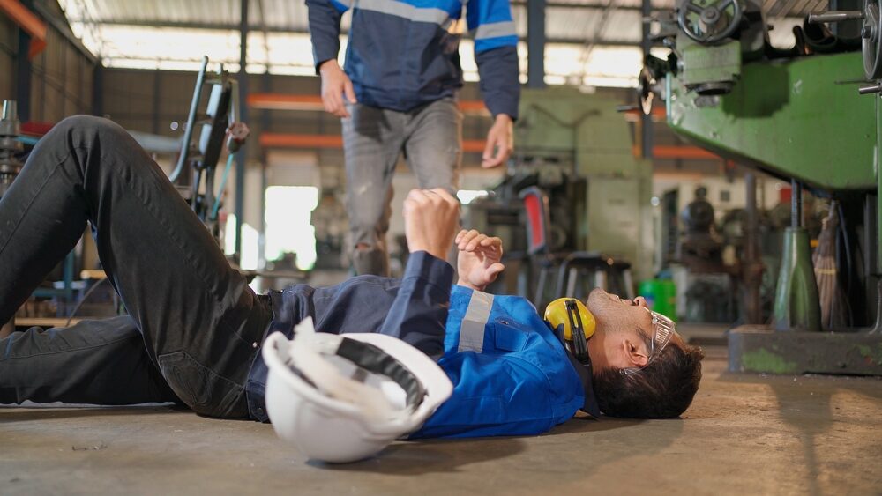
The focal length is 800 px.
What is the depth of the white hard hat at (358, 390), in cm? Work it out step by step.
Opposite edges: (264, 390), (453, 390)
Actual size: about 23.9 cm
Size in pixels = 453 - 264 = 189 px
Distance from the camera = focal length * actual size / size in pixels = 800 * 23.9 / 189 = 101.2 cm
